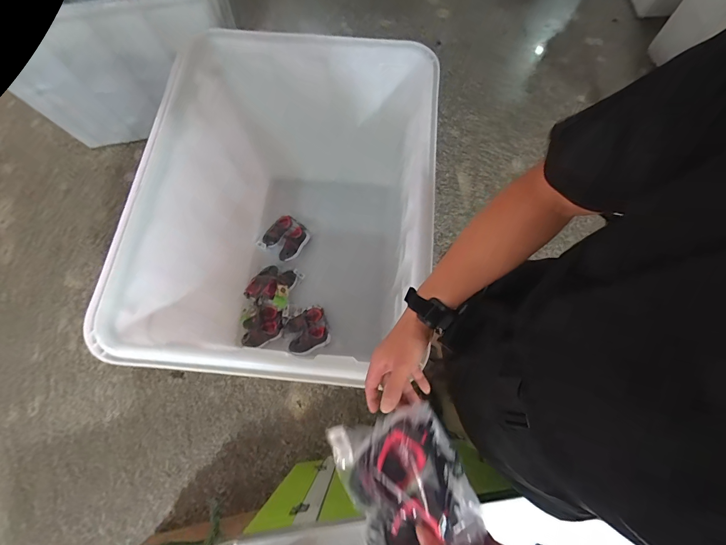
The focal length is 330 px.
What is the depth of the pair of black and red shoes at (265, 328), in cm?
133.6
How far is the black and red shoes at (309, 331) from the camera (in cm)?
133.2
